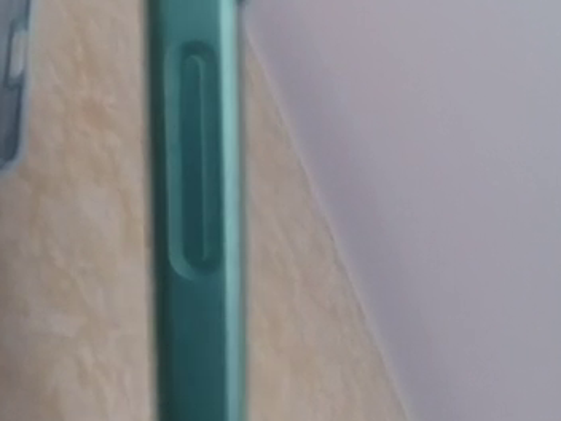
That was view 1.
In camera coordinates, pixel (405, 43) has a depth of 20.5 inches.
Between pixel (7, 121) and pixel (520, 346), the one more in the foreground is pixel (7, 121).
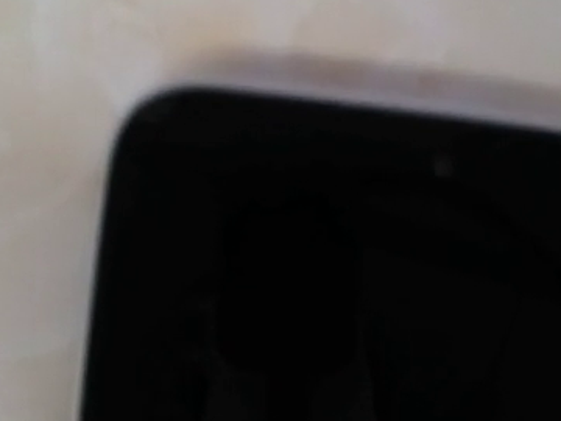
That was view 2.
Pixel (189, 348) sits 3.5 inches from the camera.
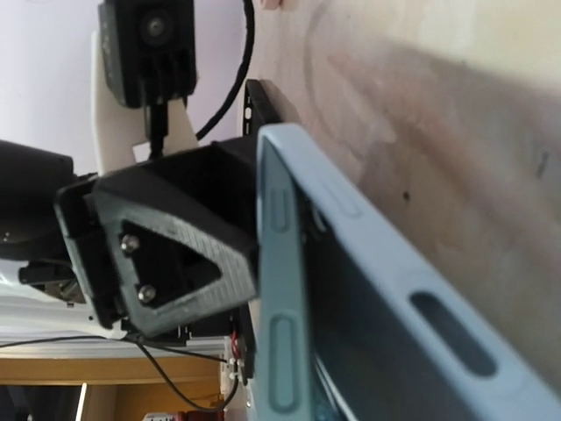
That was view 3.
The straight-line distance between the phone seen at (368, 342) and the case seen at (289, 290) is 0.7 inches.
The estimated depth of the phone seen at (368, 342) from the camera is 3.1 inches.
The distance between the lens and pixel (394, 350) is 2.8 inches.
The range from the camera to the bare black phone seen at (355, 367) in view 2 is 3.5 inches.
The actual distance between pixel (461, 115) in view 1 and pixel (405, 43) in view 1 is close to 2.3 inches.
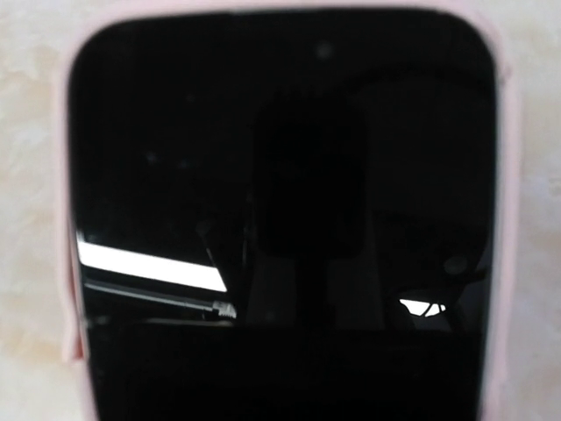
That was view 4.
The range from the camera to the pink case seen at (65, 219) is 6.8 inches.
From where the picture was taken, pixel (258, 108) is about 7.0 inches away.
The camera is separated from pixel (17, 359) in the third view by 59.1 inches.
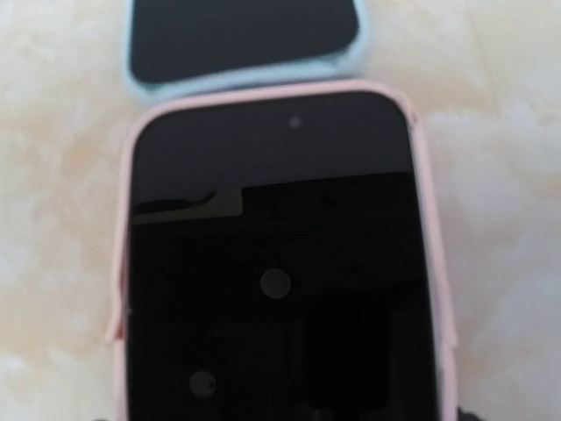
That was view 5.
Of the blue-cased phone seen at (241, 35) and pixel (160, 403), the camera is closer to pixel (160, 403).
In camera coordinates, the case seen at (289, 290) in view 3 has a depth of 2.9 inches.
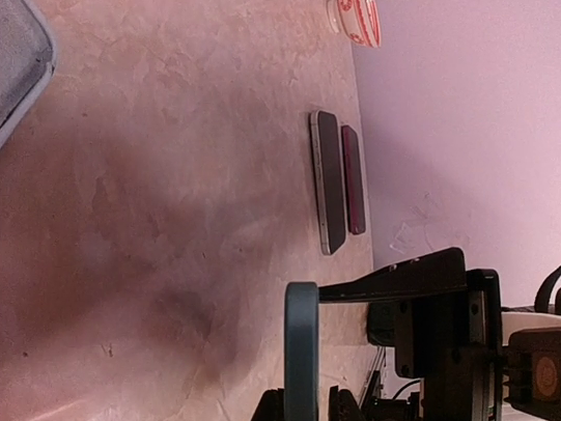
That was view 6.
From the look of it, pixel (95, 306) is 4.7 inches from the camera.
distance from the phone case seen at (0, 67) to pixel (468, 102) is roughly 27.0 inches
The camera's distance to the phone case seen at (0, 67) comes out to 3.3 inches.
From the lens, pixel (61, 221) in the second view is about 4.3 inches away.
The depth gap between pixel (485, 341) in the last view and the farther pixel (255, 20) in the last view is 3.6 inches.
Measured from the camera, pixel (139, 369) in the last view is 5.3 inches away.
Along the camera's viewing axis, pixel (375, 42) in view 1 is 20.7 inches out.
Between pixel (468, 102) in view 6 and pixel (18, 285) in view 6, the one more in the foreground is pixel (18, 285) in view 6.
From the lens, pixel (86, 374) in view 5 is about 4.4 inches away.
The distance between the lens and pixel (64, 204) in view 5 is 5.0 inches.
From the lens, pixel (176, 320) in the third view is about 6.2 inches away.
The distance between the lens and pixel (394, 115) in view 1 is 21.2 inches.
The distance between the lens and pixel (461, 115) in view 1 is 20.8 inches.
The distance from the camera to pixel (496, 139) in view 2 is 3.5 inches.
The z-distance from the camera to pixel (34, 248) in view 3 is 9.3 inches.
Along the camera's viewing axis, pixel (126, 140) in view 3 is 7.8 inches out.
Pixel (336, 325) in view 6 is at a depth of 15.7 inches.
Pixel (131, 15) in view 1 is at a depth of 14.4 inches.
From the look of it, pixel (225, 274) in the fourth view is 6.3 inches from the camera.
